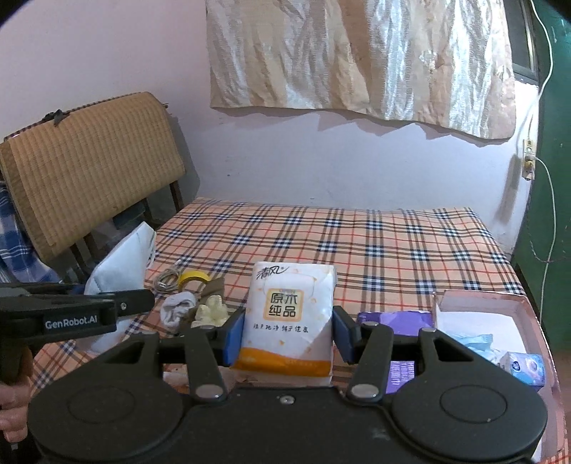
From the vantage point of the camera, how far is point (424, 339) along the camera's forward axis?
7.9cm

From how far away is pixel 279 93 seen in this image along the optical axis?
0.92 meters

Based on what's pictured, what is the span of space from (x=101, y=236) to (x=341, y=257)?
1.50 m

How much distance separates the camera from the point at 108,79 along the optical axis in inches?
42.20

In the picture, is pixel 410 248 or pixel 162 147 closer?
pixel 410 248

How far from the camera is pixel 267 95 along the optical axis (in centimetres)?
93.3

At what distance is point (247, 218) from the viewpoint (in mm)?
690

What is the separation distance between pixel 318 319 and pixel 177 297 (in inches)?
13.42

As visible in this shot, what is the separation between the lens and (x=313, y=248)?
0.56 meters

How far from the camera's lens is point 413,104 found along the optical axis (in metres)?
0.81

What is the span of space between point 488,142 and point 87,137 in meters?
1.54

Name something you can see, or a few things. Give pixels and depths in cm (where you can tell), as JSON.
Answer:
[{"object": "crumpled shiny sheet", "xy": [357, 61], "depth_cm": 78.9}, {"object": "white tissue pack", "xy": [289, 314], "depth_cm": 12.8}, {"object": "pink box", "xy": [518, 307]}, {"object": "purple pack", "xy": [396, 318], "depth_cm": 28.7}, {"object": "small blue packet", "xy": [525, 368]}, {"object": "woven mat", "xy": [82, 157], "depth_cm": 69.2}]

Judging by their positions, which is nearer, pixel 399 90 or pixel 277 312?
pixel 277 312

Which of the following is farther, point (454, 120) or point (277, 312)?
point (454, 120)

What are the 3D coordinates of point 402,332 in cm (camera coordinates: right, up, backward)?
(12.8, -9.2, -26.9)

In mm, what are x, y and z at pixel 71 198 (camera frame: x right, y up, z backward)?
(-745, 177, -682)

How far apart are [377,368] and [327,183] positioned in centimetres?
112.1

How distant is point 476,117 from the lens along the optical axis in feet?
2.44
